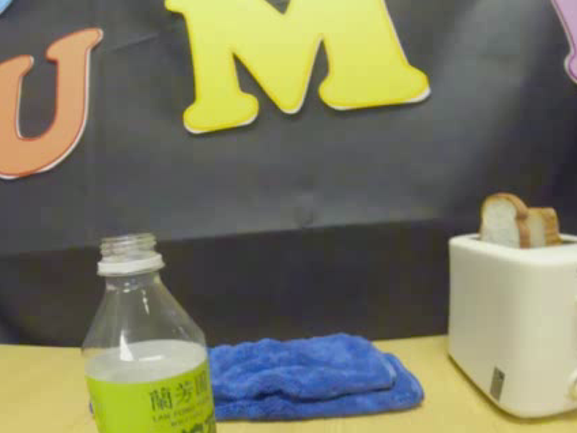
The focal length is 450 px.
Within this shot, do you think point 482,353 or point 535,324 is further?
point 482,353

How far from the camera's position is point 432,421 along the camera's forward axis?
13.94 inches

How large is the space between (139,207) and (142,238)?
489 millimetres

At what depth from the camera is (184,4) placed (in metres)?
0.661

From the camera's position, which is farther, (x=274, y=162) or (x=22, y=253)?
(x=22, y=253)

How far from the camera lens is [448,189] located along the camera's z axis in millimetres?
556

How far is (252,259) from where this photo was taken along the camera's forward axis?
0.610m

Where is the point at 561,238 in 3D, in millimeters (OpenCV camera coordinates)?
(294, 15, 398)

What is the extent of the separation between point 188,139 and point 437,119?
365 millimetres

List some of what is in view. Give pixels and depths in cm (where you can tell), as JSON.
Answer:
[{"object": "folded blue towel", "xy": [306, 375], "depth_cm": 41.8}, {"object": "white toaster", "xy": [536, 323], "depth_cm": 31.2}, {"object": "green-labelled water bottle", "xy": [155, 426]}]

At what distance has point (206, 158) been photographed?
635 millimetres

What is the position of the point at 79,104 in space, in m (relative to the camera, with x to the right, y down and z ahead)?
(-0.360, -0.241, 0.694)

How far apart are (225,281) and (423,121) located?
38.2 centimetres

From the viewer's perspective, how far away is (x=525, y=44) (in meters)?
0.521

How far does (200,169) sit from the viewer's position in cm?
63.5

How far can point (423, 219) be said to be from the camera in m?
0.562

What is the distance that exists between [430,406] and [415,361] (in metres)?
0.123

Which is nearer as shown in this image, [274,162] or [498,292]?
[498,292]
